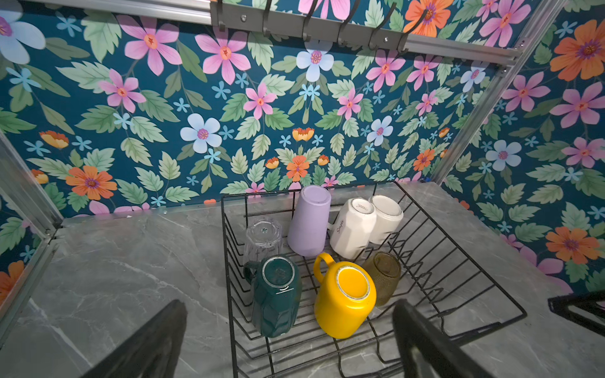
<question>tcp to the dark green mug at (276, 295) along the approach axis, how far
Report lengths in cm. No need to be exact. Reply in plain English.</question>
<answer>Along where the gripper points, the separation between its tips and the dark green mug at (276, 295) is 13 cm.</answer>
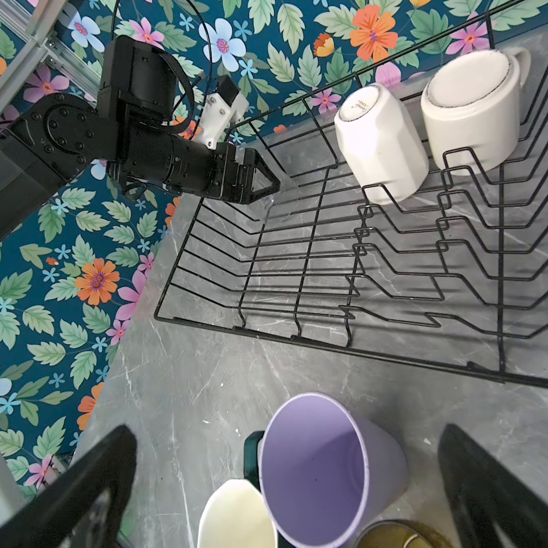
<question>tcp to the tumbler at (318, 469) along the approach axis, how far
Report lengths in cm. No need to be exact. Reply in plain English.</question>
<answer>Along where the gripper points, the separation between its tips and the tumbler at (318, 469) is 11 cm.</answer>
